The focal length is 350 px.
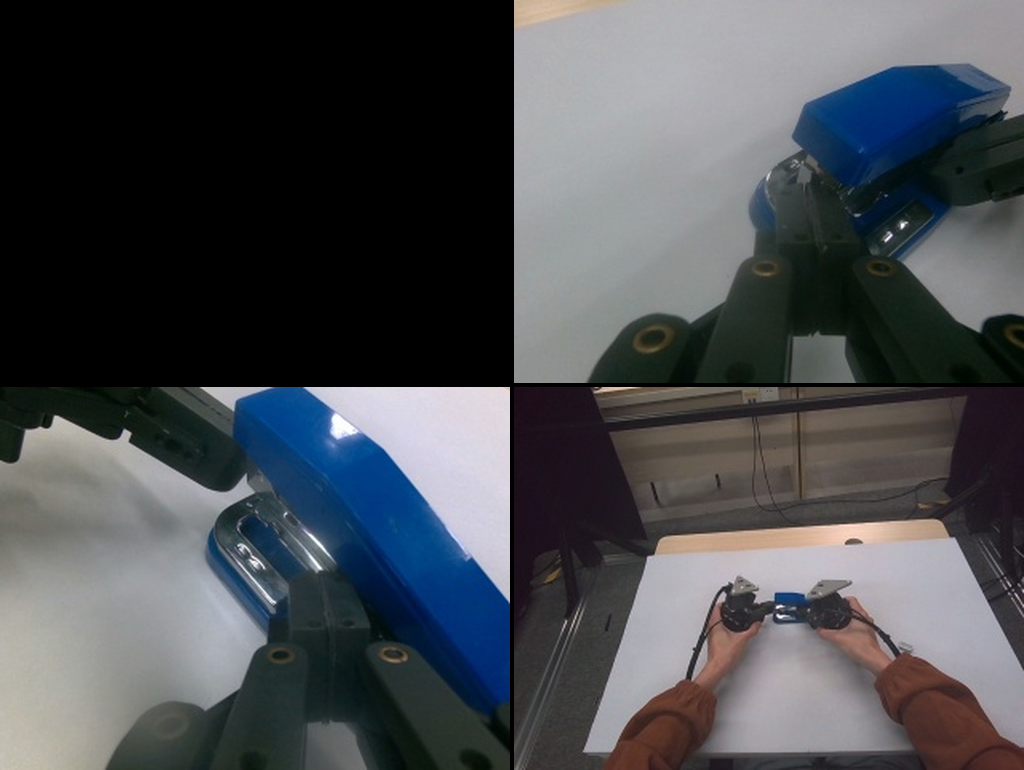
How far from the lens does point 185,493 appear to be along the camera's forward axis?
0.16 meters

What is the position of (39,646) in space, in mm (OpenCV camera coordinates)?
(-71, 22, 121)

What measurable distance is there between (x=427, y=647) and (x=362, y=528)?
0.03 meters

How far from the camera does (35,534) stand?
0.15 metres

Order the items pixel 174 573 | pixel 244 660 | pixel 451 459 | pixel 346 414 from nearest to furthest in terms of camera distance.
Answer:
pixel 244 660
pixel 174 573
pixel 451 459
pixel 346 414

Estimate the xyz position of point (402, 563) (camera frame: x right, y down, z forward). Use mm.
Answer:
(34, -4, 78)

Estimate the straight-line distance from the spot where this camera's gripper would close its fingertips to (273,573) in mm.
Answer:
16

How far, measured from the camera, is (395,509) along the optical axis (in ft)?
0.27

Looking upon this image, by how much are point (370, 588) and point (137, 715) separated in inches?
3.07

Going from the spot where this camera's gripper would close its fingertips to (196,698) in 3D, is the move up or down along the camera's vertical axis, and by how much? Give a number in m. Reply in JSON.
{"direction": "down", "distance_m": 0.031}

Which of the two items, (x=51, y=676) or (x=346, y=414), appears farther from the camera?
(x=346, y=414)

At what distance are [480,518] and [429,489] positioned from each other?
2.7 cm

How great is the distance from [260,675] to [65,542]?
0.396 ft

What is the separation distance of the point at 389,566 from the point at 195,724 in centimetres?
5.3

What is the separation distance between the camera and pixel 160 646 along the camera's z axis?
0.391 ft

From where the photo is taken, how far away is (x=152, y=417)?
0.11 meters

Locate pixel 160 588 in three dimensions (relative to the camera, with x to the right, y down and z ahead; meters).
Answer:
(-0.035, 0.004, 0.132)

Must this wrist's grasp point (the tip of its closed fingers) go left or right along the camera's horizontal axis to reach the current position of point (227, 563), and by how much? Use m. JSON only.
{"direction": "left", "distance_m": 0.029}

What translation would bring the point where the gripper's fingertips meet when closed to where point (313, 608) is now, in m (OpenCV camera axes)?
(-0.006, 0.000, -0.035)

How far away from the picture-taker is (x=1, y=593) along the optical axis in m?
0.13

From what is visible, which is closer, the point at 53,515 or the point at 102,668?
the point at 102,668

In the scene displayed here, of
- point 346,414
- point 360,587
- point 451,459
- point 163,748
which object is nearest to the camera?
point 163,748

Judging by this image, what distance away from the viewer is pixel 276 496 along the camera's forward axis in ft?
0.36

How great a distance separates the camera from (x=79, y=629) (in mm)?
124

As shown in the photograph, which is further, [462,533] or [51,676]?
[462,533]

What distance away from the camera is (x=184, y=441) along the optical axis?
0.11 m

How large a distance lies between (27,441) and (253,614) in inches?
6.14
